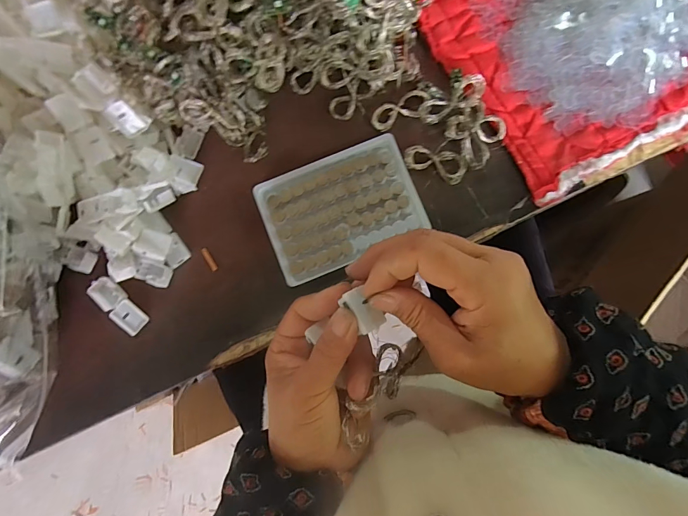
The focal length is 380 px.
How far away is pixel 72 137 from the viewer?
307 mm

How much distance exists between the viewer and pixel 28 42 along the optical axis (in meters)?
0.275

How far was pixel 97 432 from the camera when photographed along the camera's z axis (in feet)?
3.328

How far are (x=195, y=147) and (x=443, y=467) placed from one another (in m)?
0.312

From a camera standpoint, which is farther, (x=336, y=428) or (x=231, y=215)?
(x=231, y=215)

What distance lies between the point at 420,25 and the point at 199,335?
333 millimetres

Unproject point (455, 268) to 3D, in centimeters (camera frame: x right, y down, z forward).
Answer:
(5.5, 0.5, 18.9)

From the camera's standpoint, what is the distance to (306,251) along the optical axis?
0.325 m

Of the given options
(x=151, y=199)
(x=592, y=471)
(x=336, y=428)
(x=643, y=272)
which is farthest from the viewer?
(x=643, y=272)

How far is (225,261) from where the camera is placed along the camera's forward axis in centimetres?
33.4

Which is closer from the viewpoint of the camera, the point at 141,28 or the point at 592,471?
the point at 592,471

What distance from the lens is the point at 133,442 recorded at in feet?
3.390

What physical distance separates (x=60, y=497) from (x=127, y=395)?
1016 millimetres

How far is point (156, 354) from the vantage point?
12.97 inches

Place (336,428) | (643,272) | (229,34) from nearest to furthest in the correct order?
(336,428) → (229,34) → (643,272)

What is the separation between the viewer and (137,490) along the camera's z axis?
3.336 ft

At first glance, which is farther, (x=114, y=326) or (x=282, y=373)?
(x=114, y=326)

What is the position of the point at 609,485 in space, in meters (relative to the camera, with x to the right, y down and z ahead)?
(0.126, 0.108, 0.179)

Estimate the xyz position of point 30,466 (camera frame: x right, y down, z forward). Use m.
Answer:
(-0.796, 0.528, 0.963)

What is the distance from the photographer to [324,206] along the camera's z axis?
32.8 centimetres

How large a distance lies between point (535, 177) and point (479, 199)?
4.9 cm

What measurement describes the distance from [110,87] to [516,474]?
0.375 metres

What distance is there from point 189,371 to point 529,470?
10.43 inches
